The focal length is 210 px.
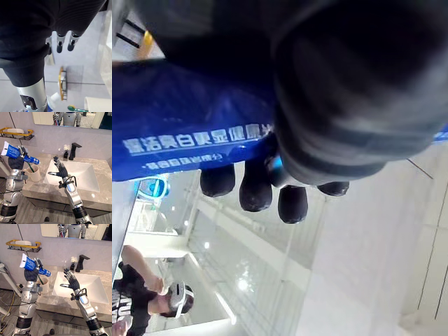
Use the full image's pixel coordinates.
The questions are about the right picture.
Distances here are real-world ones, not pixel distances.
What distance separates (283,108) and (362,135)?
0.025 m

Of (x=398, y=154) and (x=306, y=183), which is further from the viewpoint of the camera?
(x=306, y=183)

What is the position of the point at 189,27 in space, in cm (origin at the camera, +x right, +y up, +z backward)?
(-2.4, 3.7, -5.7)

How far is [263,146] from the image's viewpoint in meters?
0.094

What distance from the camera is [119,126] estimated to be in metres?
0.070

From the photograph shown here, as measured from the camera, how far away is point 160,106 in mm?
71

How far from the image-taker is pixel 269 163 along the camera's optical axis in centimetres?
11.9

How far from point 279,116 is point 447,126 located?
71 mm

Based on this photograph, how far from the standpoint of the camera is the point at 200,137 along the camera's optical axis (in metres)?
0.080

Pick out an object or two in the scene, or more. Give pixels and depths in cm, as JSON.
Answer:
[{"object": "tube", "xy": [161, 134], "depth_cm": 7.6}]

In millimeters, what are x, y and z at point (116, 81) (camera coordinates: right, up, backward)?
(-49, 26, -66)

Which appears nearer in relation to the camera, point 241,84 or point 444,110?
point 444,110

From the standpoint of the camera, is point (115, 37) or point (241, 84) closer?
point (241, 84)

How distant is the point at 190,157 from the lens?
3.39 inches

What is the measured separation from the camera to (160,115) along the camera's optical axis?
0.236 feet

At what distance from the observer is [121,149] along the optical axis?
7.6cm

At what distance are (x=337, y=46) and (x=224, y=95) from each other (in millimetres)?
43
